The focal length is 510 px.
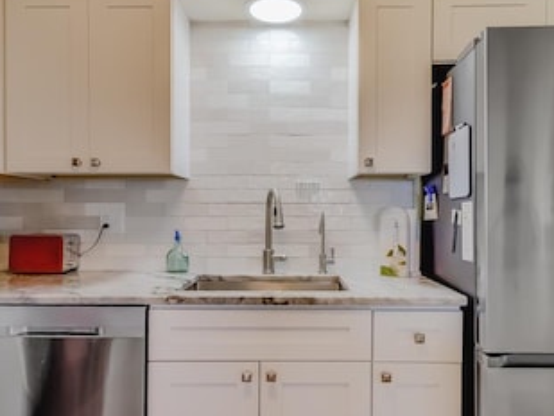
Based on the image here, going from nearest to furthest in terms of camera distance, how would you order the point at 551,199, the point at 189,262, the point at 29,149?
the point at 551,199 → the point at 29,149 → the point at 189,262

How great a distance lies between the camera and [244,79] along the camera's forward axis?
8.26 ft

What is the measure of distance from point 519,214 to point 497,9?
98cm

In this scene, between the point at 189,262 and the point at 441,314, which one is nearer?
the point at 441,314

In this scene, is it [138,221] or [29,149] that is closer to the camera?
[29,149]

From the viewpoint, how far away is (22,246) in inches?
87.7

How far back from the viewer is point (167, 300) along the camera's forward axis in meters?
1.79

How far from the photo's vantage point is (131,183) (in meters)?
2.46

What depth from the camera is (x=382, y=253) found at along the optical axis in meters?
2.50

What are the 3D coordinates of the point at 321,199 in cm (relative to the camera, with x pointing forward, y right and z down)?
(254, 21, -4)

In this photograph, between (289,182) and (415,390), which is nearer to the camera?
(415,390)

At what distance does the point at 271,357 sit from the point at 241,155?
106cm

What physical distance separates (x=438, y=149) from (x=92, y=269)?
66.6 inches

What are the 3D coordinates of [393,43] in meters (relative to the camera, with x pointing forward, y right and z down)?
(2.16, 0.48, -0.69)

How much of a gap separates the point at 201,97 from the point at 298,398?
1.47 metres

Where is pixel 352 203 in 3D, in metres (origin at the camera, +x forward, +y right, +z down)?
(2.54, 0.36, -0.03)

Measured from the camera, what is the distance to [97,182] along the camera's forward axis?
7.98 ft

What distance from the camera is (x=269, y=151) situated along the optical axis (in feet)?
8.29

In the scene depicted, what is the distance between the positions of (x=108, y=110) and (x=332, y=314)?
1234 millimetres

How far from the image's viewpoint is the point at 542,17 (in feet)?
7.10

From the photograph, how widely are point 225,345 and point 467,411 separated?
2.87ft

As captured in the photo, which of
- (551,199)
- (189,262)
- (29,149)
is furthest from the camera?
(189,262)

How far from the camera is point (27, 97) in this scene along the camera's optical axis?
206cm
